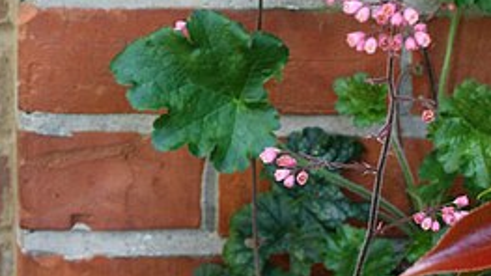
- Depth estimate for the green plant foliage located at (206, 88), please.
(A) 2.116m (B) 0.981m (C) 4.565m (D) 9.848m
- (B)
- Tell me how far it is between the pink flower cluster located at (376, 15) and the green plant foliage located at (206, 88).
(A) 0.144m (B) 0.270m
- (A)
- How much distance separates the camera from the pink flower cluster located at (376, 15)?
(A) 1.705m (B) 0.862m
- (B)
